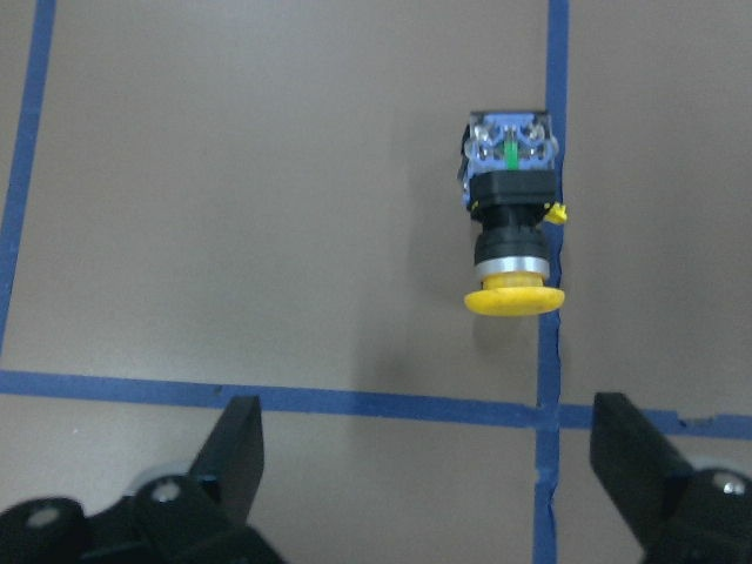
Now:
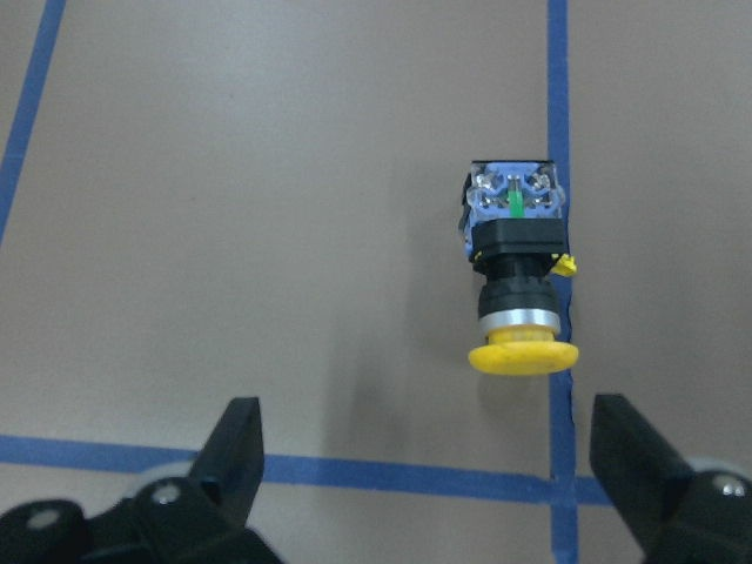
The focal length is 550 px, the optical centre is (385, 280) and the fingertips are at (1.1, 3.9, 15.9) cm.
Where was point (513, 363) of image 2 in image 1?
[505, 306]
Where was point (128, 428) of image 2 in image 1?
[158, 365]
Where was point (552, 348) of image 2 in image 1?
[541, 292]
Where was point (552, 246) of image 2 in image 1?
[544, 196]
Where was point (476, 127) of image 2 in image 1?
[476, 73]
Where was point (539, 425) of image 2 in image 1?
[529, 359]
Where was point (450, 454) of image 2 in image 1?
[448, 386]
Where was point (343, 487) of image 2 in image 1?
[352, 414]
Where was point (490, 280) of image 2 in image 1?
[485, 229]
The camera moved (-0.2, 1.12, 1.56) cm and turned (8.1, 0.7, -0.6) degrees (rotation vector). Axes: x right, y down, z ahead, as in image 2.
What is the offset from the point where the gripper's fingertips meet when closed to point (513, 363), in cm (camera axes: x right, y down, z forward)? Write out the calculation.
In image 1: (505, 306)
Lens distortion: small
With the camera's turn undone = (505, 306) rotated by (-8.1, -0.7, 0.6) degrees = (499, 386)
Shift in y = 386 − 363 = 23 px
Pixels from centre = 386 − 280 = 106 px
Depth = (focal length × move down − pixels from centre × move ahead) ÷ shift = (550 × 1.12 − 106 × 1.56) ÷ 23 = (616 − 165.36) ÷ 23 = 450.64 ÷ 23 = 19.6 cm
Right of the camera = (x − centre x) × depth ÷ focal length = (513 − 385) × 19.6 ÷ 550 = 4.6 cm
Down from the camera = (y − centre y) × depth ÷ focal length = (363 − 280) × 19.6 ÷ 550 = 3.0 cm
From the fingertips = (right, down, depth) − fingertips = (4.6, 3.0, 19.6) − (1.1, 3.9, 15.9) = (3.5, -0.9, 3.7) cm
Between the fingers? no
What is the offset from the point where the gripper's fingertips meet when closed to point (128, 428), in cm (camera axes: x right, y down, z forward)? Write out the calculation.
In image 1: (158, 365)
Lens distortion: small
With the camera's turn undone = (158, 365) rotated by (-8.1, -0.7, 0.6) degrees = (141, 445)
Shift in y = 445 − 428 = 17 px
Pixels from centre = 445 − 280 = 165 px
Depth = (focal length × move down − pixels from centre × move ahead) ÷ shift = (550 × 1.12 − 165 × 1.56) ÷ 17 = (616 − 257.4) ÷ 17 = 358.6 ÷ 17 = 21.1 cm
Right of the camera = (x − centre x) × depth ÷ focal length = (128 − 385) × 21.1 ÷ 550 = -9.9 cm
Down from the camera = (y − centre y) × depth ÷ focal length = (428 − 280) × 21.1 ÷ 550 = 5.7 cm
From the fingertips = (right, down, depth) − fingertips = (-9.9, 5.7, 21.1) − (1.1, 3.9, 15.9) = (-11.0, 1.8, 5.2) cm
Between the fingers? no
